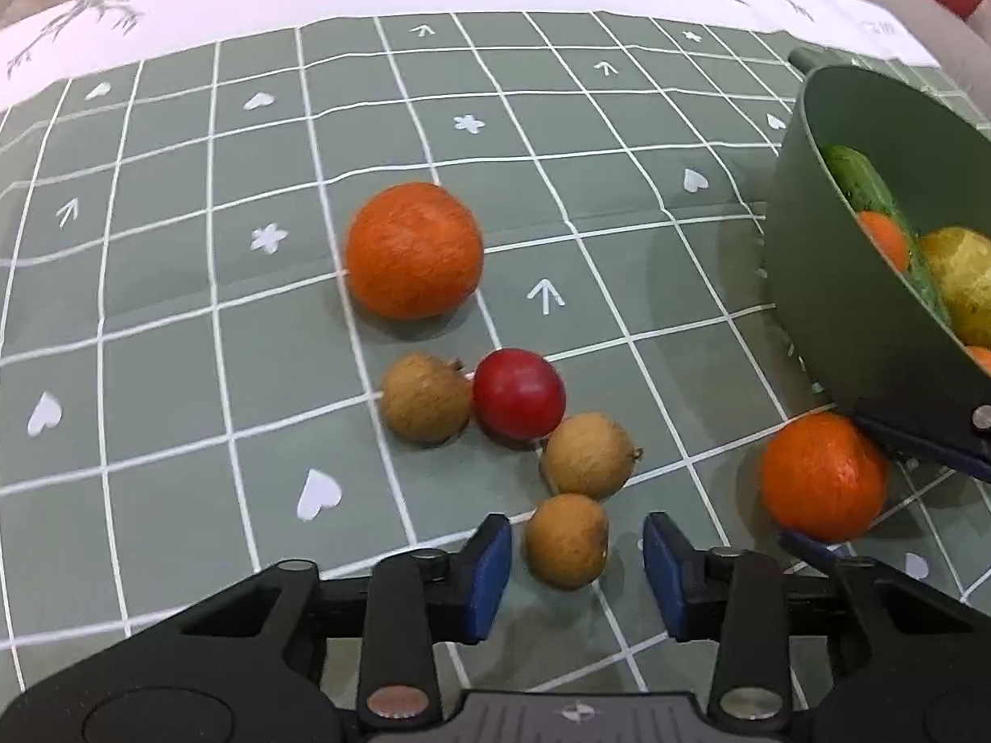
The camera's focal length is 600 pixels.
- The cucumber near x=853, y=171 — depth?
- roughly 23.5cm
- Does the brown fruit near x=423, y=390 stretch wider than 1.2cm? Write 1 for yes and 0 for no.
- 1
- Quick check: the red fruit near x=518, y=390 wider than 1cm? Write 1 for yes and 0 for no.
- 1
